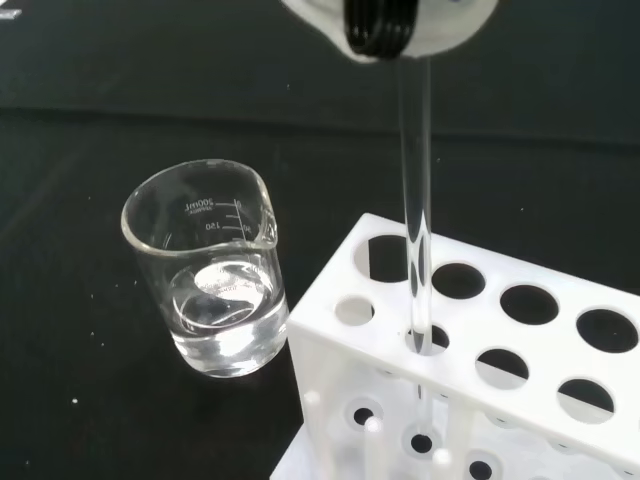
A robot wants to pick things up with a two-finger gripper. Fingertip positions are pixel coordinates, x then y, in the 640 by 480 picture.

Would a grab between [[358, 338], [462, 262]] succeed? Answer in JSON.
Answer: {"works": false, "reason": "blocked"}

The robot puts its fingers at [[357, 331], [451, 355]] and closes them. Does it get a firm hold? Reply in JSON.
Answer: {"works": false, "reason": "misses"}

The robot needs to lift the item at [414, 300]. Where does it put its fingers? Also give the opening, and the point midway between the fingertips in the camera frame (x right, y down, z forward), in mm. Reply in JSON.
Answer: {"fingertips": [[381, 307], [461, 301]], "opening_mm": 31, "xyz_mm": [38, 25, 238]}

